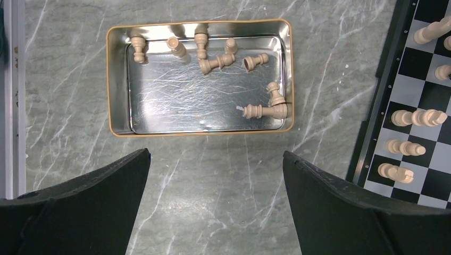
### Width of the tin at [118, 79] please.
4.9 inches

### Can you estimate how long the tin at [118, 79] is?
7.7 inches

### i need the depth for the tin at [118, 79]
10.3 inches

